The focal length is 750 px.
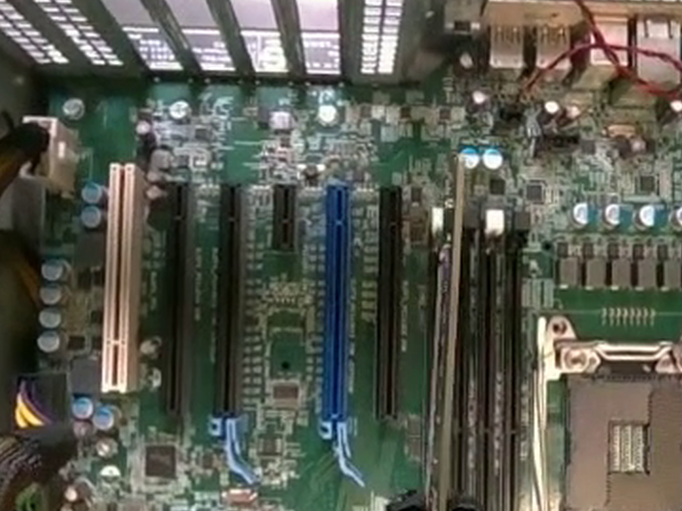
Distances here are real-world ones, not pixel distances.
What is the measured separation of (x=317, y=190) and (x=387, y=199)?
0.030m

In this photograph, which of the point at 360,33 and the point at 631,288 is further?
the point at 631,288

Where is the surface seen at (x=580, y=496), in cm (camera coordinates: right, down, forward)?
(9.3, 9.4, 27.9)

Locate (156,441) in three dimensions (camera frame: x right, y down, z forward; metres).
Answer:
(-0.071, 0.072, 0.287)

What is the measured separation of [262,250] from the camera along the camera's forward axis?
29.6 centimetres

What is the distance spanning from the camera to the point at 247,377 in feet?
0.951

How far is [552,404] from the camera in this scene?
286 millimetres

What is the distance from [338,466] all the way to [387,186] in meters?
0.110

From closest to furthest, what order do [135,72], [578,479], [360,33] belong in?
[360,33] → [578,479] → [135,72]

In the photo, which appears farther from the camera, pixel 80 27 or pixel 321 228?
pixel 321 228

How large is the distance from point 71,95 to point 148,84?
0.100ft

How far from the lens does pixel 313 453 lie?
0.936 feet

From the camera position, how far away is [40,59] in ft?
0.945

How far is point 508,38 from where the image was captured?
289 millimetres

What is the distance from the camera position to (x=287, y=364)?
0.289m

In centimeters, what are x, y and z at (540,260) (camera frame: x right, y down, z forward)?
(7.9, 0.2, 29.4)

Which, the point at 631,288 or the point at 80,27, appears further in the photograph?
the point at 631,288

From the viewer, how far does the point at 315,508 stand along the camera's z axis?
0.283 metres

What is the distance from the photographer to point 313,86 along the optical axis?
0.304 metres

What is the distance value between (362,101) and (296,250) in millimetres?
66

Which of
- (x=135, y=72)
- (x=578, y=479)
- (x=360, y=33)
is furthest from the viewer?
(x=135, y=72)

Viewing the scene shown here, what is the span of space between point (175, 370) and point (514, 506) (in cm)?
14.0

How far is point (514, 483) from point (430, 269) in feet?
0.293
